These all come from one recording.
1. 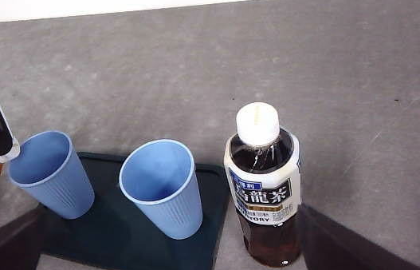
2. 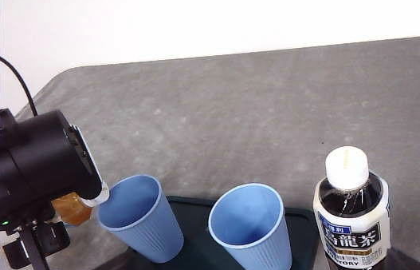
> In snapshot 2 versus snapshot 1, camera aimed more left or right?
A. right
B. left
B.
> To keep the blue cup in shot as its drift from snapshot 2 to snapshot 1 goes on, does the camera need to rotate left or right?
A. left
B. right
A.
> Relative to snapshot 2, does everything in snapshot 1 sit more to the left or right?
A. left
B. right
A.
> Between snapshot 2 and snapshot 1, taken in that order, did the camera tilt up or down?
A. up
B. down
B.
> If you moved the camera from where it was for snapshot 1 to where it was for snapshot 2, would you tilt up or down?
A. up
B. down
A.
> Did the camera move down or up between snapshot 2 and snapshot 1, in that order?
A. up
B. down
B.
